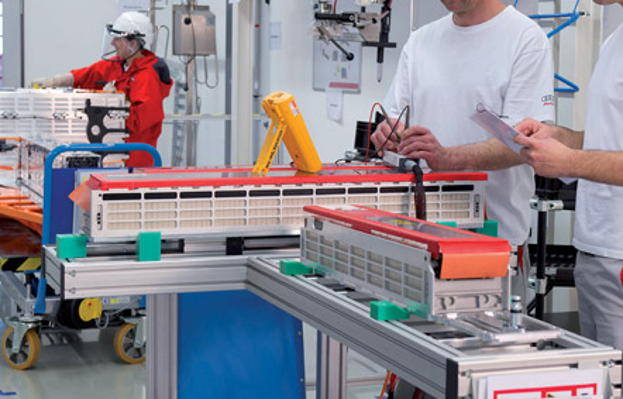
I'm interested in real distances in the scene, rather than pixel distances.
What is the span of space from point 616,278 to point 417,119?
0.92 m

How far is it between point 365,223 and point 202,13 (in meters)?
6.15

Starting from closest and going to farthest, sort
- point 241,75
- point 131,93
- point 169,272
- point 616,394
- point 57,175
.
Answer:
point 616,394 → point 169,272 → point 57,175 → point 131,93 → point 241,75

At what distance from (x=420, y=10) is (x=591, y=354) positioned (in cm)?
395

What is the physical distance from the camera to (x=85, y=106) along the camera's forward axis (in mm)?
4879

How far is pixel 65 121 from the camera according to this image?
487 centimetres

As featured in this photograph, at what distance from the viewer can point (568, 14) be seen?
379 cm

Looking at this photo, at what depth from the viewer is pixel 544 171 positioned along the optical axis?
206 centimetres

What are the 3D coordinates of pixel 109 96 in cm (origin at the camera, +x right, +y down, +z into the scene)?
(-103, -53, 495)

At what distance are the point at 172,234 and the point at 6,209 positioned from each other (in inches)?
90.6

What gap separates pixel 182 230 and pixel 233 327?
62cm

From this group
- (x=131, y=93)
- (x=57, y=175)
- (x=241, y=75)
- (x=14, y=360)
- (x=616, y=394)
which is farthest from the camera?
(x=241, y=75)

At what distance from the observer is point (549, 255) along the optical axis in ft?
11.7

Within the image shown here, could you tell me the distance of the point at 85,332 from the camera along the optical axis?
5218mm

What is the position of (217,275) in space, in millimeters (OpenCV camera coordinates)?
(-218, 176, 2267)

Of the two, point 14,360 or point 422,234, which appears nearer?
point 422,234

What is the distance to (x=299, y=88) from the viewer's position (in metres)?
7.12

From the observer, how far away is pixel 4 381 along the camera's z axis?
4358mm

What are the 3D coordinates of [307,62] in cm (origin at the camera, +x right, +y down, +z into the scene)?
(-3, -98, 695)

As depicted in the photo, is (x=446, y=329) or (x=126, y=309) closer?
(x=446, y=329)

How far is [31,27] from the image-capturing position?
961 centimetres

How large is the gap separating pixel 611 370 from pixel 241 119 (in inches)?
221
